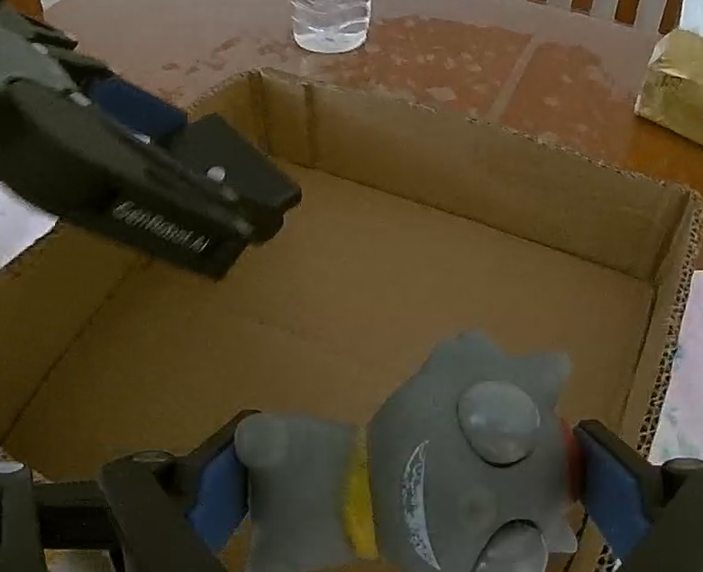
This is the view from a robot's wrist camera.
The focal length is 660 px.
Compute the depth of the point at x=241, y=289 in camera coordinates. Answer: roughly 0.33 meters
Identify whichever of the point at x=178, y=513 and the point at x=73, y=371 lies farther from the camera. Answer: the point at x=73, y=371
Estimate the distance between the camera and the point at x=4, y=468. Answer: roughly 0.09 meters
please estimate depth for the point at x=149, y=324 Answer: roughly 0.31 meters
